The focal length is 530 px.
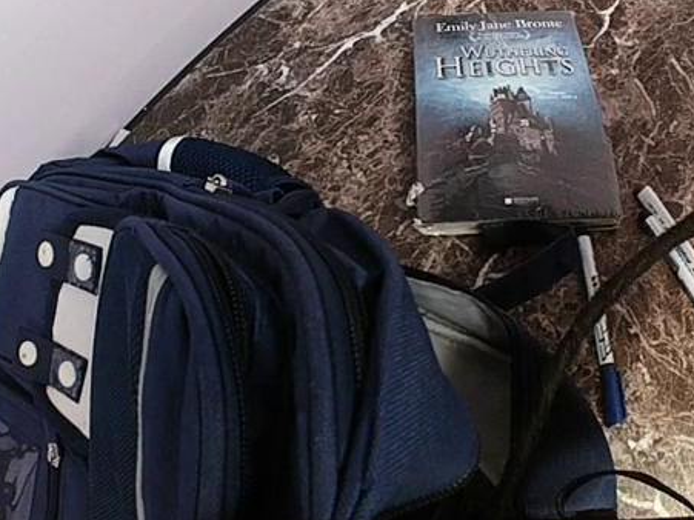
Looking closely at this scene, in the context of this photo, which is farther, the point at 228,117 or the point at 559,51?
the point at 228,117

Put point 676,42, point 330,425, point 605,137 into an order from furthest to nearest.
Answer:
1. point 676,42
2. point 605,137
3. point 330,425

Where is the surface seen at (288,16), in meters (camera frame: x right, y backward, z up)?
(-0.060, -0.523, 0.262)

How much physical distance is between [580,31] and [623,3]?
0.071 metres

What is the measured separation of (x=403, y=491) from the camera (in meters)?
0.091

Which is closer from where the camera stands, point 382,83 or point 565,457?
point 565,457

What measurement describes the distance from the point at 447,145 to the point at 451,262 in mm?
90

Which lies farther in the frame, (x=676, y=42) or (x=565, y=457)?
(x=676, y=42)

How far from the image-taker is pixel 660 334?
32.1 centimetres

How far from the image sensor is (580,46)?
40.3 cm

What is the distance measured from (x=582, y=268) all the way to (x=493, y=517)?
0.223 metres

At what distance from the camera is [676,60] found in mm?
401

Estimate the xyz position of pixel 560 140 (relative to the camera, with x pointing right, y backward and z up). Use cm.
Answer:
(16.2, -37.1, 9.0)

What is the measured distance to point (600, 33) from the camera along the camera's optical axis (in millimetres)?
430

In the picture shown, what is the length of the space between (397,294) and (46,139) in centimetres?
49.2

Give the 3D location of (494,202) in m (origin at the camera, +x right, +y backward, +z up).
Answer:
(0.105, -0.364, 0.041)

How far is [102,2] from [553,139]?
0.424 metres

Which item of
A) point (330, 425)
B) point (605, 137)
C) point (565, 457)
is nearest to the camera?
point (330, 425)

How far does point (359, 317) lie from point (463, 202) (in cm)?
28.2

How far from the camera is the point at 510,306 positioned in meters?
0.352

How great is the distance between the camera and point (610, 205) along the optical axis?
1.130 feet

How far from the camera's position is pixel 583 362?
328 mm

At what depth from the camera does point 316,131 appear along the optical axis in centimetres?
45.1
